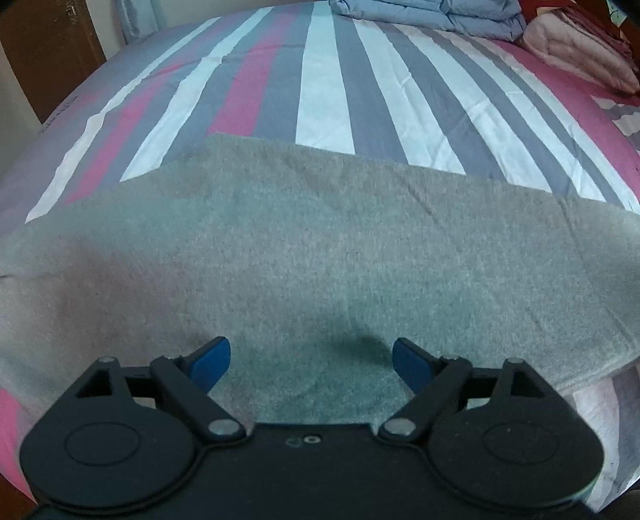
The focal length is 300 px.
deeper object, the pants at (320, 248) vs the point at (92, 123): the point at (92, 123)
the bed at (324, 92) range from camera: 33 cm
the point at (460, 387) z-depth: 8 cm
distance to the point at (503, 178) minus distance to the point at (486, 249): 5 cm
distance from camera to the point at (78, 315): 19 cm
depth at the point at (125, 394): 7 cm
